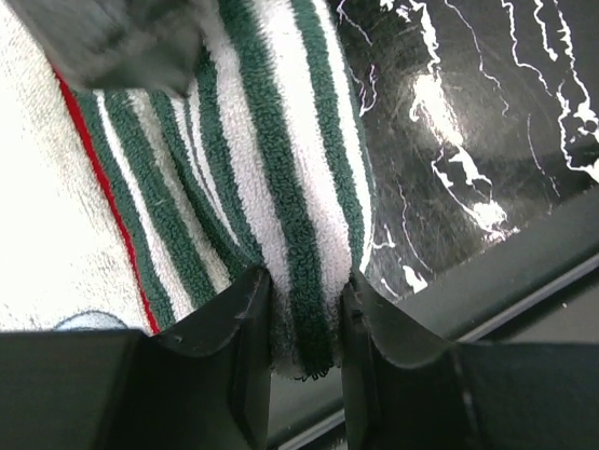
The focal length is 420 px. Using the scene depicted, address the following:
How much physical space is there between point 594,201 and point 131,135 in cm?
20.9

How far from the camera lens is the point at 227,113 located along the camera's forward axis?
109mm

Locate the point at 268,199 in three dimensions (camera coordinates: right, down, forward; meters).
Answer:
(-0.008, -0.007, 0.110)

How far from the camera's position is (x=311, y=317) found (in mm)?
113

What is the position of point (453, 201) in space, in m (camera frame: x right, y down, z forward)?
(0.070, -0.011, 0.187)

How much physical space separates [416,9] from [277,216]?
127 millimetres

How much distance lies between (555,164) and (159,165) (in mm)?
175

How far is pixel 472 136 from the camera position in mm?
186

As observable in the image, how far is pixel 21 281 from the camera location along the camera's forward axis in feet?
0.533

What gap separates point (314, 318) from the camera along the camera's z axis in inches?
4.45

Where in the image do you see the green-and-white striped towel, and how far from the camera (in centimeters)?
(290,159), 10.9 centimeters

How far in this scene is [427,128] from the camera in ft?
0.601

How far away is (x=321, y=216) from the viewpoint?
0.111 metres

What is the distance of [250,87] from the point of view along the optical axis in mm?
107

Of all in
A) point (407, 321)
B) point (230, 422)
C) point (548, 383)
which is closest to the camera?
point (548, 383)

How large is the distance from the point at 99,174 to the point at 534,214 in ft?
0.614

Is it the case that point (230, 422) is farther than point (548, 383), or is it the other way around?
point (230, 422)

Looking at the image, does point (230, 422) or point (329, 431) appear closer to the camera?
point (230, 422)
